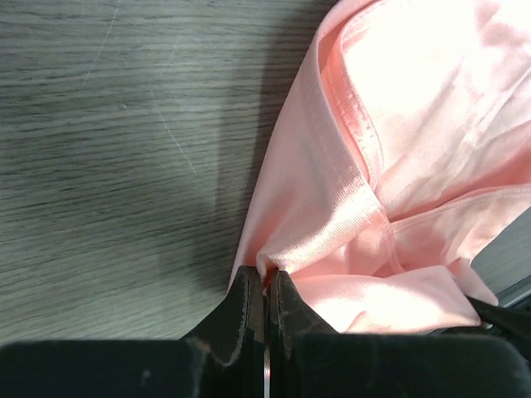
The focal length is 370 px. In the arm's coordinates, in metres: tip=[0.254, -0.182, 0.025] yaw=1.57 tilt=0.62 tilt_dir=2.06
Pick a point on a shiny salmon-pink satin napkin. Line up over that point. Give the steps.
Shiny salmon-pink satin napkin: at (419, 135)
Going straight down, the gripper lands at: (246, 256)
Error right in the picture ≈ 0.097 m
Error up in the picture ≈ 0.035 m
Picture right, in the arm's axes = (cos(yaw), sin(yaw)) = (cos(1.57), sin(1.57)) = (0.001, 1.000)
Picture up, in the arm's axes = (-sin(yaw), cos(yaw)) = (-1.000, 0.001)
Move = error right × picture right + error up × picture up = 0.097 × (0.001, 1.000) + 0.035 × (-1.000, 0.001) = (-0.035, 0.097) m
New position = tip + move = (0.254, -0.182) + (-0.035, 0.097) = (0.219, -0.085) m
Distance to move = √((-0.035)² + 0.097²) = 0.103 m
Lined up before moving (within 0.02 m)? 0.103 ≥ 0.02, so no
